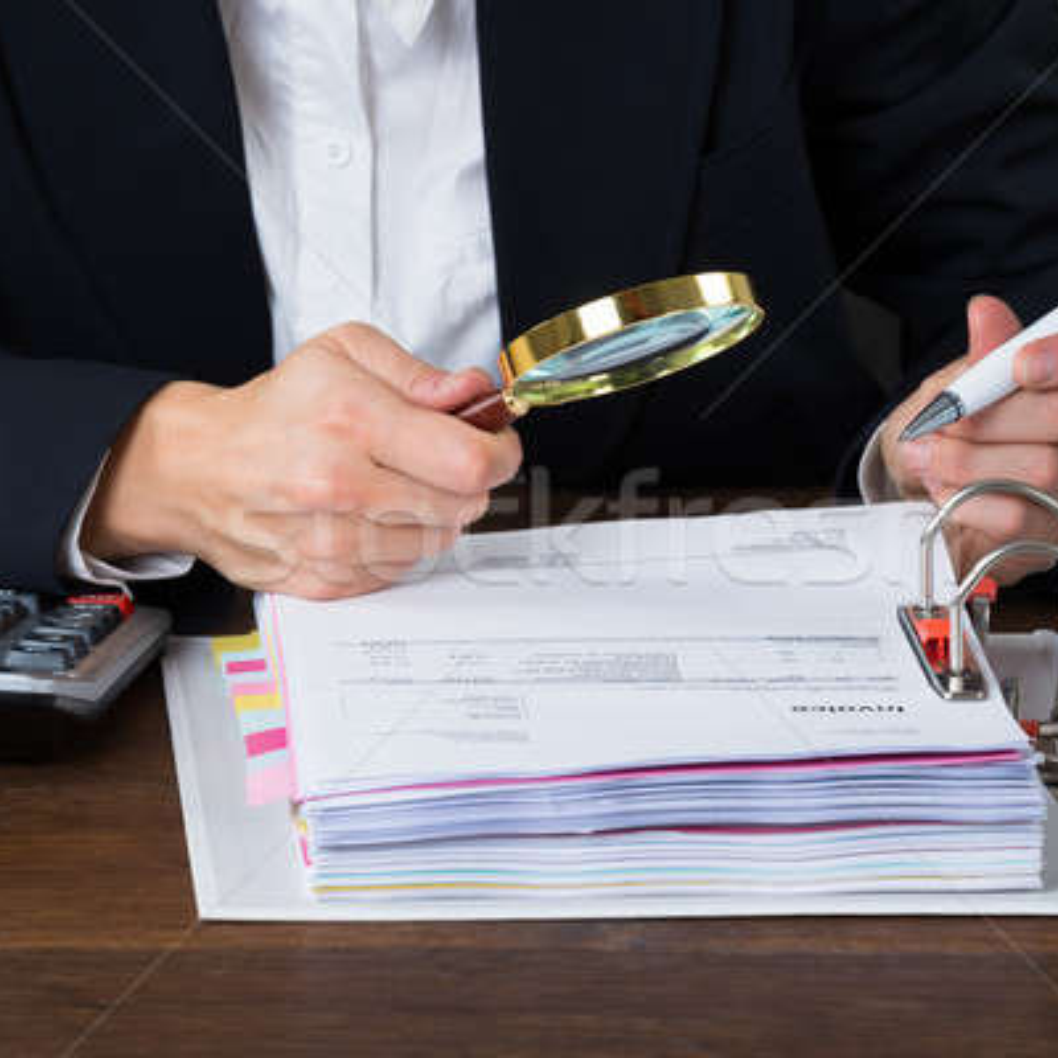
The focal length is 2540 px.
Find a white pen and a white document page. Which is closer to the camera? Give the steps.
White pen: pixel (1056, 321), depth ≈ 83.7 cm
White document page: pixel (622, 654), depth ≈ 74.7 cm
Comparison: 74.7 < 83.7
Answer: white document page
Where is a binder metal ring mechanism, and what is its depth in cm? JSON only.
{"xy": [966, 675], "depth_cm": 72.5}
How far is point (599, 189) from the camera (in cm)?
103.5
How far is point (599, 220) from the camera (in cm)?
104.1
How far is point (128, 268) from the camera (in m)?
1.025
